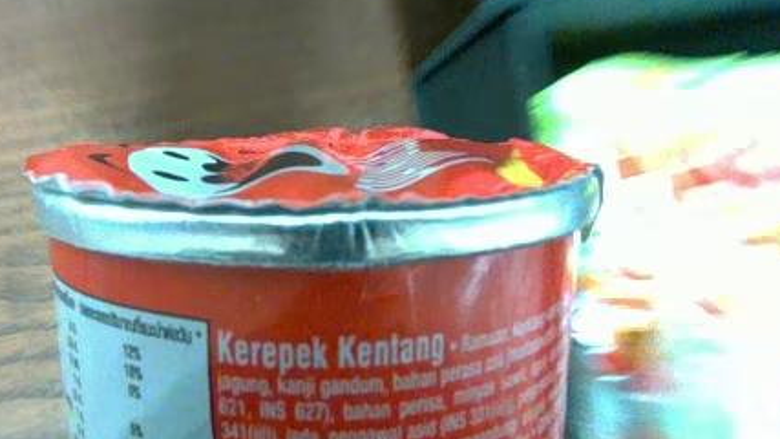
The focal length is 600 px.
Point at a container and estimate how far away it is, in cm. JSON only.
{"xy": [315, 280], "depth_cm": 5.2}
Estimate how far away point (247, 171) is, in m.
0.069
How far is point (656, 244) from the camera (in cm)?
15.2
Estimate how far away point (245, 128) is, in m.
0.193
